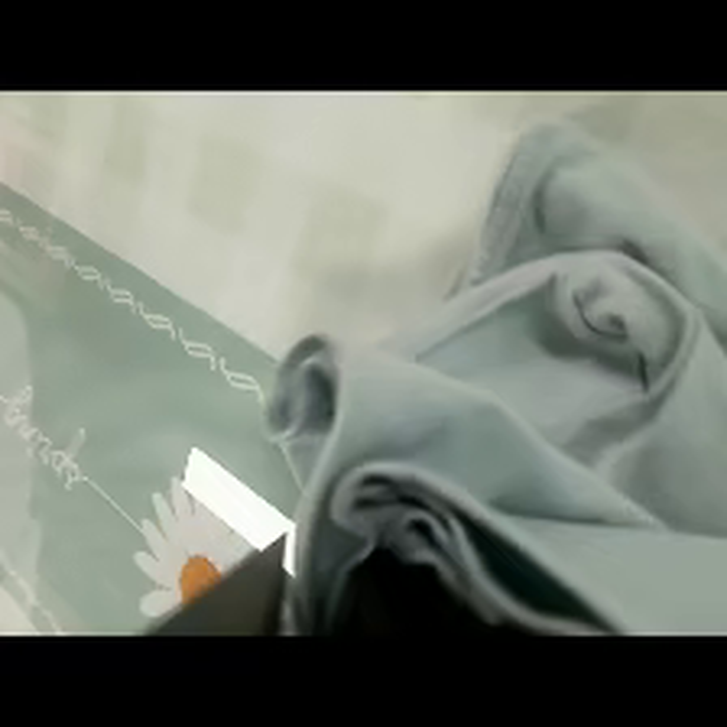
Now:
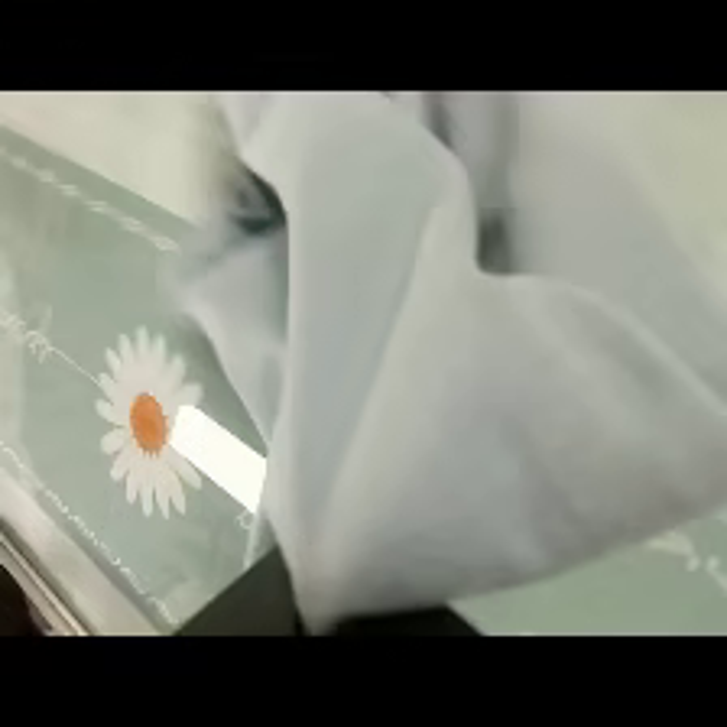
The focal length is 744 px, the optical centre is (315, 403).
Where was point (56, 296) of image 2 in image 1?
[91, 417]
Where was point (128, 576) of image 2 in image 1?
out of view
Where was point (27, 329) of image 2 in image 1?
[52, 448]
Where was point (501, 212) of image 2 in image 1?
out of view
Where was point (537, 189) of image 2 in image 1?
out of view
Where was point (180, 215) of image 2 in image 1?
[258, 348]
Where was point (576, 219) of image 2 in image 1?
out of view
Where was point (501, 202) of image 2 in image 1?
out of view
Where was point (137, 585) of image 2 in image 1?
out of view
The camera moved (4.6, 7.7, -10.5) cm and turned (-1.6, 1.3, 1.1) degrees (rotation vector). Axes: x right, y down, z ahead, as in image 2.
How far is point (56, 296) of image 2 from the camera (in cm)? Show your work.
Same point in image 1: (91, 417)
Lens distortion: small
With the camera's turn undone = (91, 417) rotated by (1.6, -1.3, -1.1) degrees = (73, 401)
Disparity in y = 401 − 296 = 105 px
Pixels from centre = 401 − 403 = -2 px
Depth = (focal length × move down − pixels from centre × move ahead) / disparity = (744 × 7.7 − (-2) × (-10.5)) / 105 = (5728.8 − 21) / 105 = 5707.8 / 105 = 54.4 cm
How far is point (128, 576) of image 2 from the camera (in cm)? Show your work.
Same point in image 1: out of view, so can't triangulate
Depth by eye ≈ 54.0 cm
